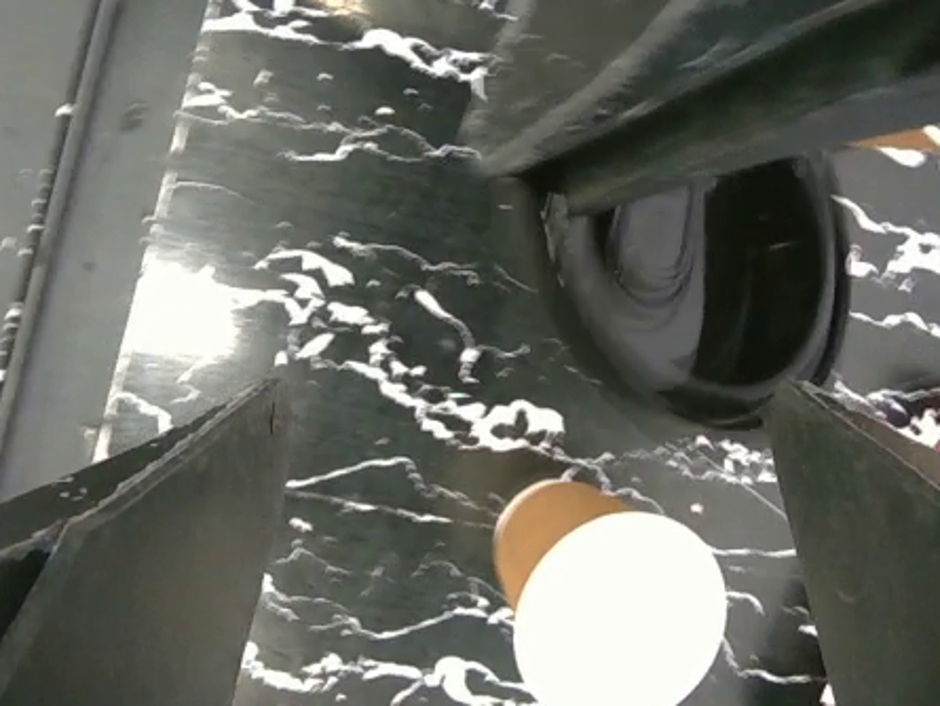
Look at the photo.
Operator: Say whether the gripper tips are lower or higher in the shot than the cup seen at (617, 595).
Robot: higher
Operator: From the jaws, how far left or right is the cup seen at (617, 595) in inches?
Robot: 1.3 right
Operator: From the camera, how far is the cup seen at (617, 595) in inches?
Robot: 12.9
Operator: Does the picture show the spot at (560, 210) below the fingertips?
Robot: no
